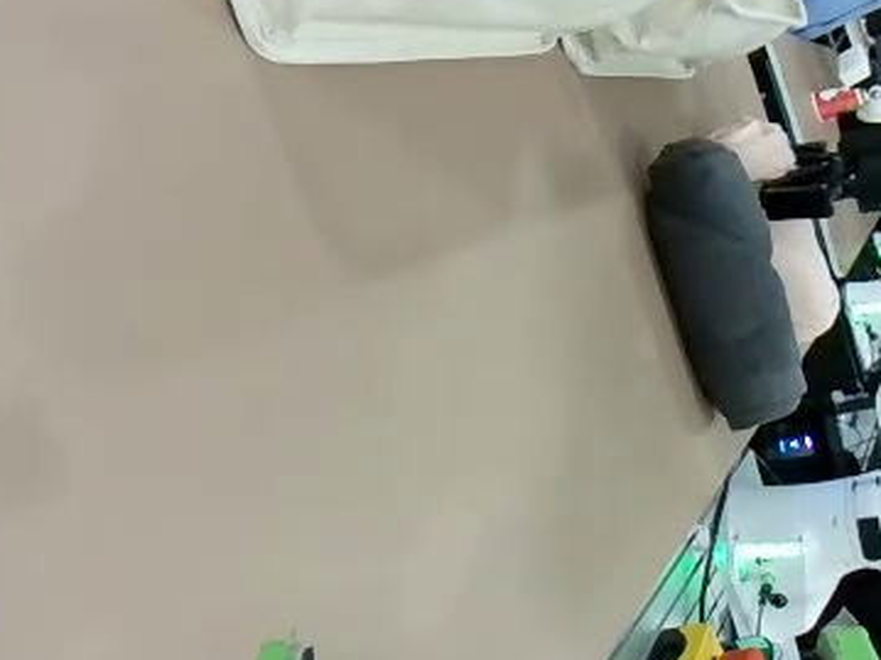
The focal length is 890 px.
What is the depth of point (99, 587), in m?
0.22
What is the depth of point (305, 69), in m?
0.34
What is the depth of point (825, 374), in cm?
201.2
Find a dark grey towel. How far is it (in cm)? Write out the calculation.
Pixel: (710, 236)
Endpoints: (683, 143), (765, 421)
Size in pixels = sqrt((765 - 683)^2 + (421 - 143)^2) = 290 px
Physical size ≈ 20.9 cm
Depth = focal length * physical size / size in pixels = 890 * 20.9 / 290 = 64.1 cm
